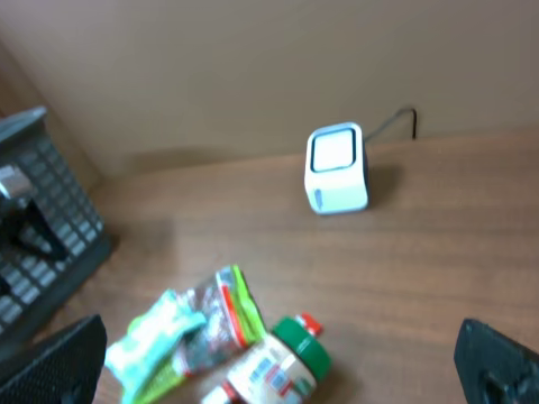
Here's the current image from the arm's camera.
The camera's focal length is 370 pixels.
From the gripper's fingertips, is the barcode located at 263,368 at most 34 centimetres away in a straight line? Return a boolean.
True

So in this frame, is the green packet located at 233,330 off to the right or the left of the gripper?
left

